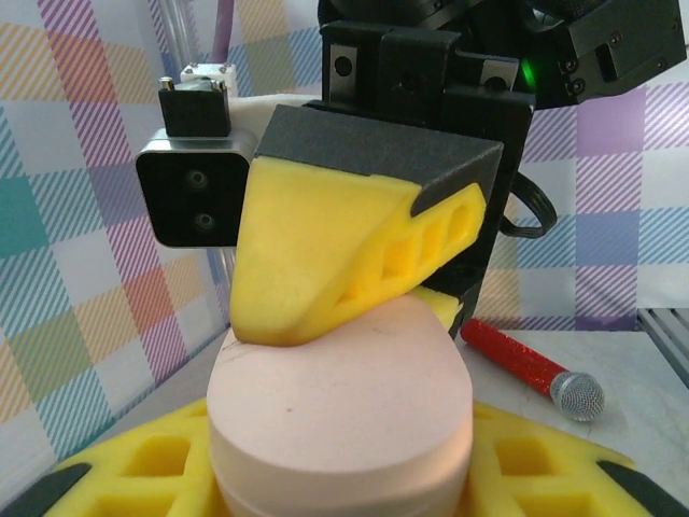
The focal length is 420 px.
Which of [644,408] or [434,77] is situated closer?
[434,77]

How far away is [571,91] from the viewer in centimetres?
18.4

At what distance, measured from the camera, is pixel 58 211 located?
0.551m

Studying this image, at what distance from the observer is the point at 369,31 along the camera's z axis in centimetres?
12.2

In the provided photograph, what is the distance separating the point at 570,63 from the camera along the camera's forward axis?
0.177 metres

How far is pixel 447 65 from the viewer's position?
0.371ft

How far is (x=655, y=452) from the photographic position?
0.402 meters

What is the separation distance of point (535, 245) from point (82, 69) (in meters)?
0.741

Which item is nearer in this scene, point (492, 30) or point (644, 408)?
point (492, 30)

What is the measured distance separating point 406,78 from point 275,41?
27.89 inches

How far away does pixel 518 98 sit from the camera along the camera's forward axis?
11.0 cm

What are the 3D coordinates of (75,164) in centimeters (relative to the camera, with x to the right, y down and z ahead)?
(-36.2, -13.2, 57.8)

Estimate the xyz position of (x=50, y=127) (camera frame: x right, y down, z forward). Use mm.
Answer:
(-376, -172, 545)

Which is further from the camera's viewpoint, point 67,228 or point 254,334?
point 67,228

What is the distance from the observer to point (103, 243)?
616mm

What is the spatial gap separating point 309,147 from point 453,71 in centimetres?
5.7

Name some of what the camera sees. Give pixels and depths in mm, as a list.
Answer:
- pink case [339,409]: 57 mm

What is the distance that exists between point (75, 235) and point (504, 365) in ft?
1.979
